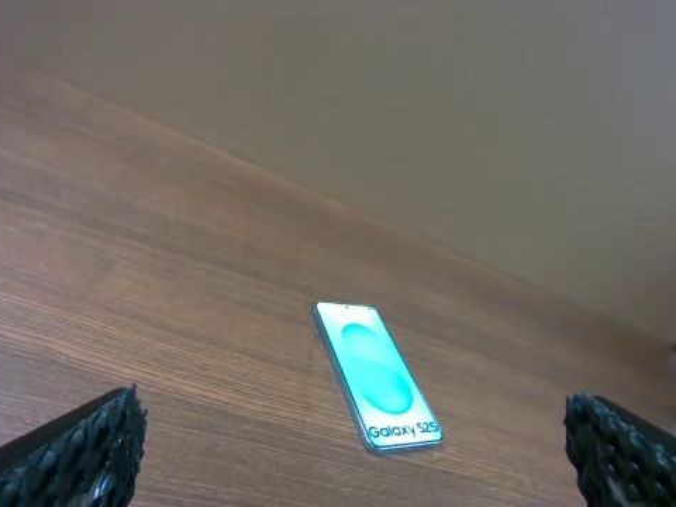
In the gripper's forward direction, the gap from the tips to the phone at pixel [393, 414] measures 0.186 m.
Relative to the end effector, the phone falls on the right.
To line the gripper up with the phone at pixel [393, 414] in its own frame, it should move 0.023 m to the right and 0.189 m down.
